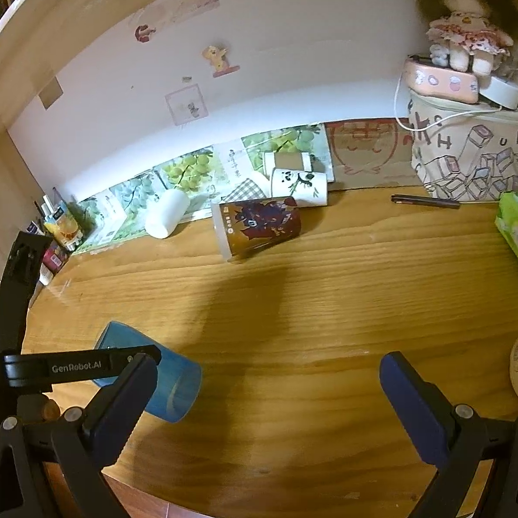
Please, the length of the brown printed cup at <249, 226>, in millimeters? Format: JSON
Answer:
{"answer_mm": 114}
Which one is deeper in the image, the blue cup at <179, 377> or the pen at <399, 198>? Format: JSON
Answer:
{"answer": "pen"}
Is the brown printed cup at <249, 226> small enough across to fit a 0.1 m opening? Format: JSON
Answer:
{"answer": true}
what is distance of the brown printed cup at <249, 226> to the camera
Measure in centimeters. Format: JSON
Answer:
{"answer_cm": 34.3}
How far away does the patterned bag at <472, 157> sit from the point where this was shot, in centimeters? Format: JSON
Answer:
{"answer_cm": 28.3}
